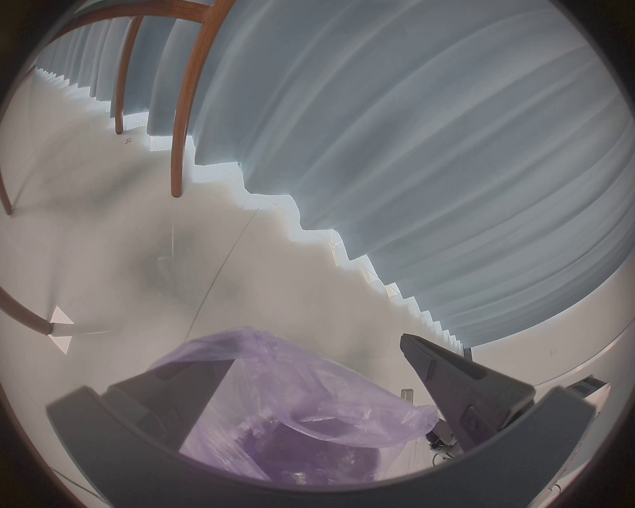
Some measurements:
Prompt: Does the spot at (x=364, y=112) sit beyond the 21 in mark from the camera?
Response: no

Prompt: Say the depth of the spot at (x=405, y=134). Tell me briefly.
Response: 10.5 in or so.

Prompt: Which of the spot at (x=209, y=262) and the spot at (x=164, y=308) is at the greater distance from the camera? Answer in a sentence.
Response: That would be the spot at (x=209, y=262).

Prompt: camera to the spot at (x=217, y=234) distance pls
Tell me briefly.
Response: About 14.9 in.

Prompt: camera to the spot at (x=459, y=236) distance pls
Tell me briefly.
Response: Roughly 17.4 in from the viewpoint.

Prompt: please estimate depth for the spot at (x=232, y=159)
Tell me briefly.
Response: 16.7 in, roughly.

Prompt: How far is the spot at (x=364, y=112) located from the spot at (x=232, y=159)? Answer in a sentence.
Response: My estimate is 14.6 in.

